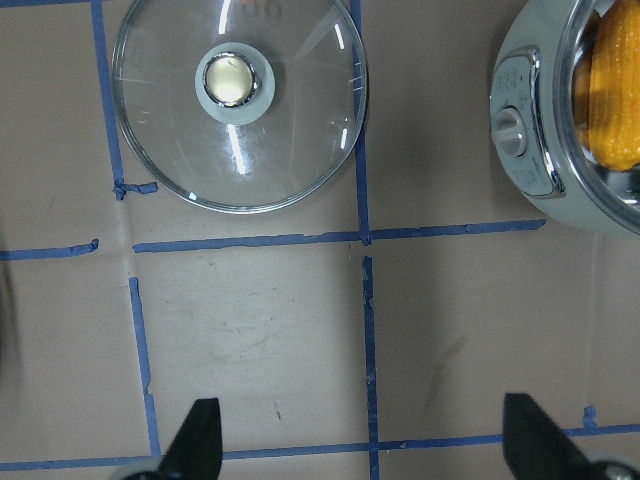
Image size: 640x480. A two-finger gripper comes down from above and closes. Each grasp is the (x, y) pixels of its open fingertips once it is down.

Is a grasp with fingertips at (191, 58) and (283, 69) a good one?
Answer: Yes

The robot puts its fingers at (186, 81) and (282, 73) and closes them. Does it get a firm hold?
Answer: Yes

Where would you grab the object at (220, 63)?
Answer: [[203, 124], [268, 43]]

